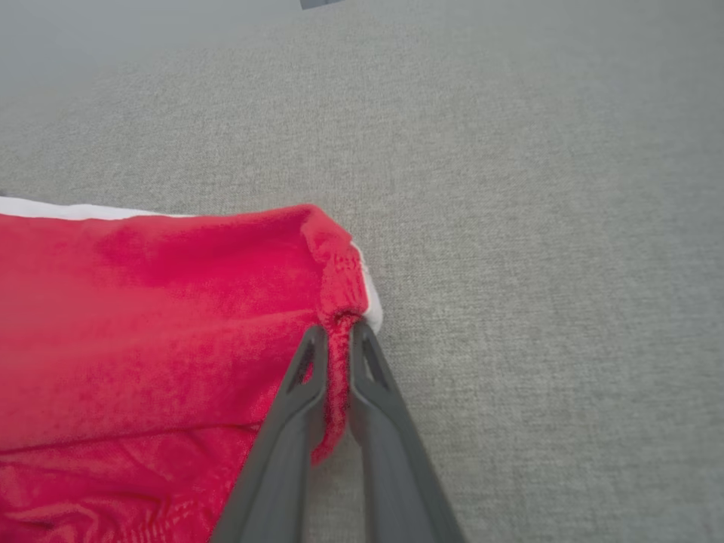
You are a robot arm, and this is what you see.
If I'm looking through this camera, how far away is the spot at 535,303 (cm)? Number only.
13
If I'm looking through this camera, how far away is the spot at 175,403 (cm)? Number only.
11
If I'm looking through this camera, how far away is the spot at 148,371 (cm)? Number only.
11
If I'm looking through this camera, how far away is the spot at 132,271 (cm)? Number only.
15
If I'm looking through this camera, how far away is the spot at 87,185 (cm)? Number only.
20
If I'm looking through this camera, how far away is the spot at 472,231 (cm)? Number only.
15
